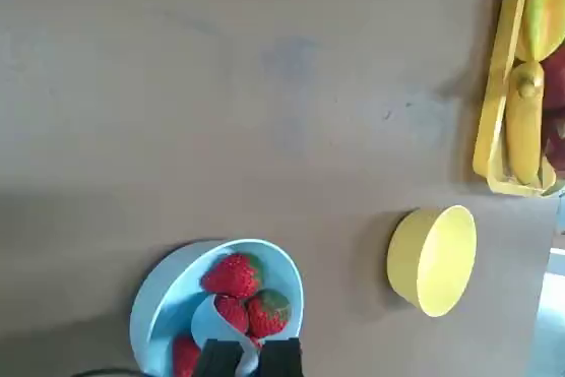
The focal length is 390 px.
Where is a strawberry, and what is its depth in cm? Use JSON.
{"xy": [235, 276], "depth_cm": 25.2}
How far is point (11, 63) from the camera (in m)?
0.184
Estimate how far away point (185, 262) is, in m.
0.219
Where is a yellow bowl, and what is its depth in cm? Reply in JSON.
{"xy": [438, 281], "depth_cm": 45.0}
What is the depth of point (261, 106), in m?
0.279
